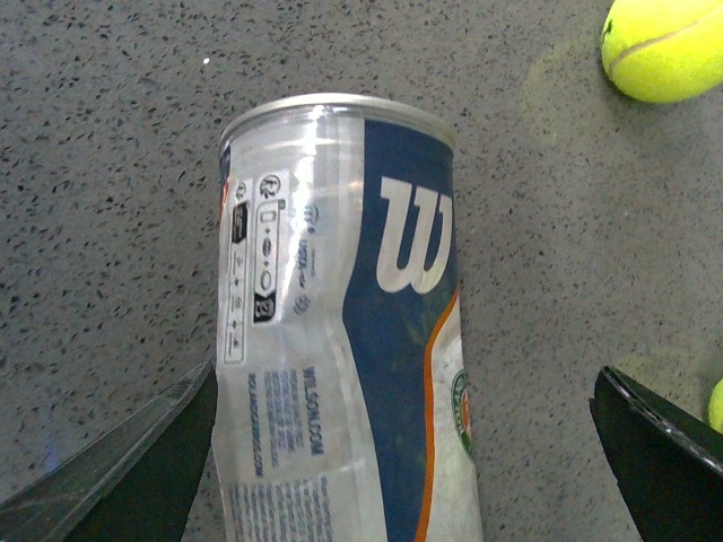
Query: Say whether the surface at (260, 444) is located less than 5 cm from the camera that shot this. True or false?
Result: False
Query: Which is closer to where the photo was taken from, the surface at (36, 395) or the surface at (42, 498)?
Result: The surface at (42, 498)
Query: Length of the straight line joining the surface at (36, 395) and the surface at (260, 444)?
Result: ~8.7 cm
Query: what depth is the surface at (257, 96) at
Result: ~17.5 cm
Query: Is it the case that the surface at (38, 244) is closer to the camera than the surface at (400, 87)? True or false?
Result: True
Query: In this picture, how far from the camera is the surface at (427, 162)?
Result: ~11.8 cm
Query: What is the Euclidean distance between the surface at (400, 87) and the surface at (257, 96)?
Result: ~6.4 cm
